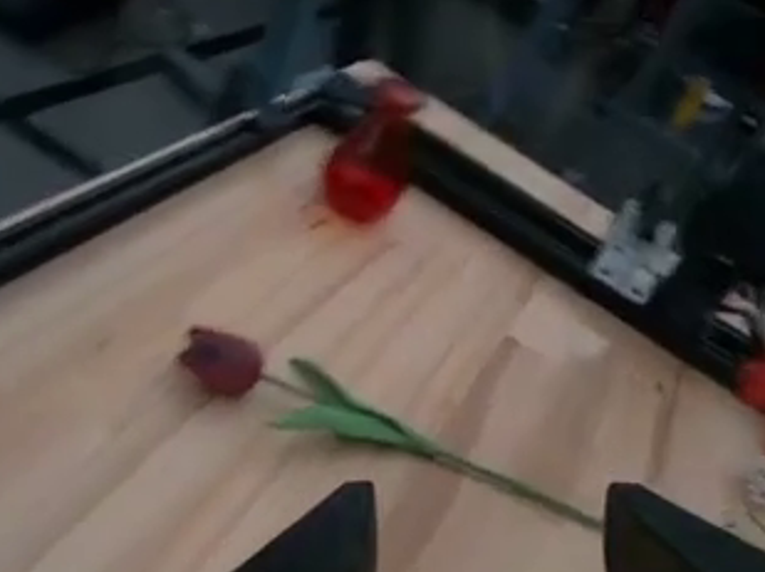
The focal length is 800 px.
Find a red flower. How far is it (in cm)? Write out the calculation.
Position in the image: (221, 357)
Edges: (183, 351), (260, 377)
Size in pixels = sqrt((260 - 183)^2 + (377 - 351)^2) = 81 px
True size ≈ 4.5 cm
Depth = focal length * true size / size in pixels = 800 * 4.5 / 81 = 44.4 cm
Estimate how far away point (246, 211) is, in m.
0.59
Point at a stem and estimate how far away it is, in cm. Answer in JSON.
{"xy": [441, 456], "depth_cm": 49.7}
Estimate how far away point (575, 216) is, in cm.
80.0
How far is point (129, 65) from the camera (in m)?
2.37
